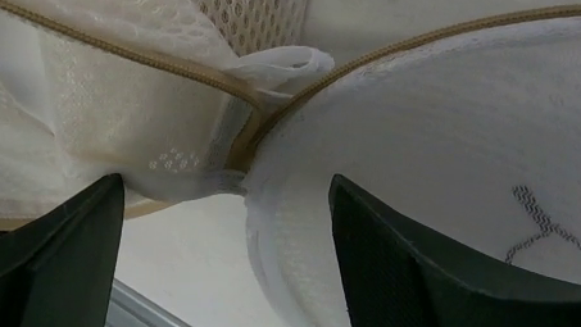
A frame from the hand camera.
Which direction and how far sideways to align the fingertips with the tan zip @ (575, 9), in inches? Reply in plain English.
I need to move sideways to line up with the tan zip @ (575, 9), and the move is 3.3 inches right.

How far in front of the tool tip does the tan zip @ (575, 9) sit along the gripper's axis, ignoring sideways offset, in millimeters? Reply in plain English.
Looking down the gripper's axis, the fingertips are behind the tan zip @ (575, 9) by 13 millimeters.

